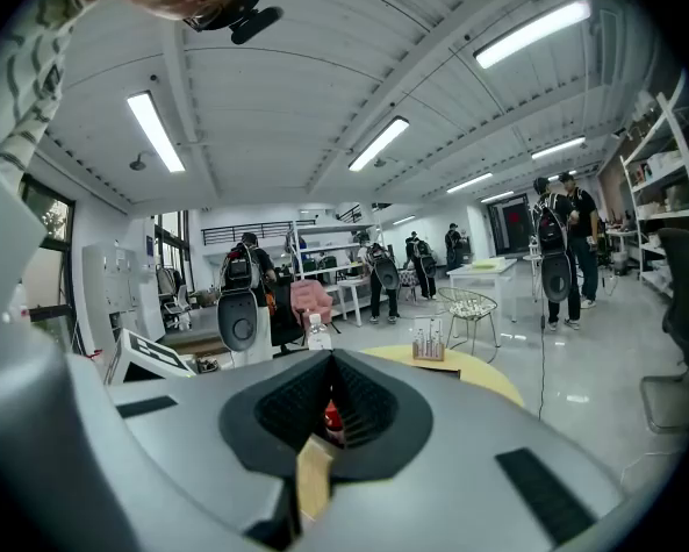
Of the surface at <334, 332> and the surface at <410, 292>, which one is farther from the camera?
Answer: The surface at <410, 292>
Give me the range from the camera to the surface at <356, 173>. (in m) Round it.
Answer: 3.3 m
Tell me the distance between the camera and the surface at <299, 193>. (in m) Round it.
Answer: 3.5 m
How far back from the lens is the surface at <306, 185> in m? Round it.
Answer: 3.4 m
